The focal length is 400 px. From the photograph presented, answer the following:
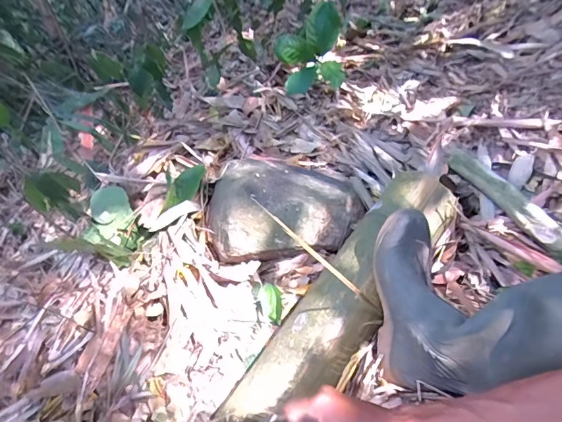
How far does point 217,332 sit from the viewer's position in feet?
2.253

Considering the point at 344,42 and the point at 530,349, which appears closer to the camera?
the point at 530,349

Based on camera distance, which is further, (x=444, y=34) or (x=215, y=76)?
(x=444, y=34)

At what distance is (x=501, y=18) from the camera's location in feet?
4.563

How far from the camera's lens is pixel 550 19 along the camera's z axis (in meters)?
1.215

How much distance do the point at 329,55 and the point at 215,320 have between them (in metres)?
1.005

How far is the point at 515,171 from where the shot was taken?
767 mm

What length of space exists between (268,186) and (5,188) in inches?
94.70

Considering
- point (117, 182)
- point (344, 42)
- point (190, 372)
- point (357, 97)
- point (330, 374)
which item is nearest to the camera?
point (330, 374)

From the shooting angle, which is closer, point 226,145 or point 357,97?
point 226,145

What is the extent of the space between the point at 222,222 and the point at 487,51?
1032mm

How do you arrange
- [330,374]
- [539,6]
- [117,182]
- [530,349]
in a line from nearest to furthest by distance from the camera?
[530,349]
[330,374]
[117,182]
[539,6]

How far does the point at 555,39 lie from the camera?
44.54 inches

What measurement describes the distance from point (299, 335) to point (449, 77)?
93.7cm

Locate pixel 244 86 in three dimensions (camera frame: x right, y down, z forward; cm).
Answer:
(-11.2, -38.4, 124.6)

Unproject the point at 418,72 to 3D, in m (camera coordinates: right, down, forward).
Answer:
(0.413, -0.416, 1.215)

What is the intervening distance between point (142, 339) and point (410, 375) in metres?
0.449

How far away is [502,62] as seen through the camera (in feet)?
3.883

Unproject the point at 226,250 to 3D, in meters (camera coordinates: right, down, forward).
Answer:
(-0.097, 0.070, 0.722)

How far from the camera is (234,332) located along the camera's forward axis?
0.682m

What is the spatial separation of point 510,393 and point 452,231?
347 millimetres

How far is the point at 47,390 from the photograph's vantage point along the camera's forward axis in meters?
0.643

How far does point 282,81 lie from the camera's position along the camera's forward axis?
4.281ft
